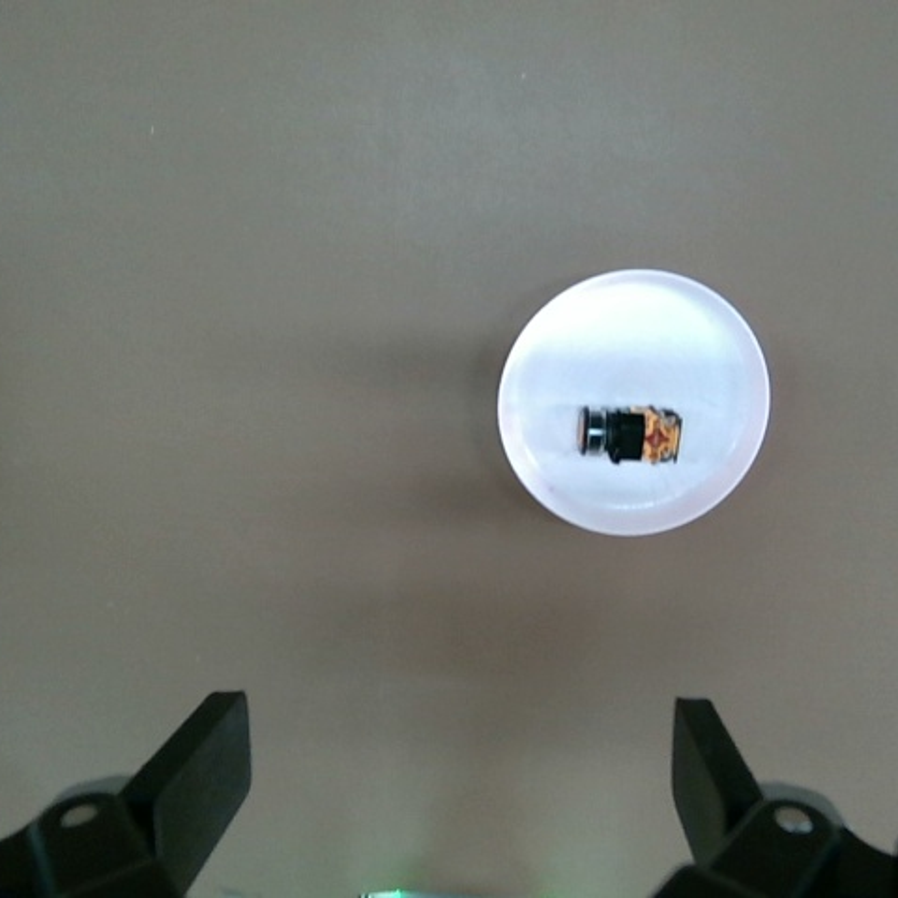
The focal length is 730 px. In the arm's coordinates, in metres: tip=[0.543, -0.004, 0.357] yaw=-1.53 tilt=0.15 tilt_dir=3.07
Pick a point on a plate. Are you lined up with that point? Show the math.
Plate: pixel (637, 356)
Going straight down, the gripper lands at: (502, 409)
Error right in the image ≈ 0.093 m
Error up in the image ≈ 0.032 m
Image right, in the arm's axes = (cos(yaw), sin(yaw)) = (cos(-1.53), sin(-1.53)) = (0.041, -0.999)
Image up, in the arm's axes = (-sin(yaw), cos(yaw)) = (0.999, 0.041)
Move = error right × image right + error up × image up = 0.093 × (0.041, -0.999) + 0.032 × (0.999, 0.041) = (0.036, -0.092) m
Goal = tip + move = (0.543, -0.004) + (0.036, -0.092) = (0.579, -0.096) m
Distance to move = √(0.036² + (-0.092)²) = 0.099 m
Lined up (within 0.02 m)? 0.099 ≥ 0.02, so no
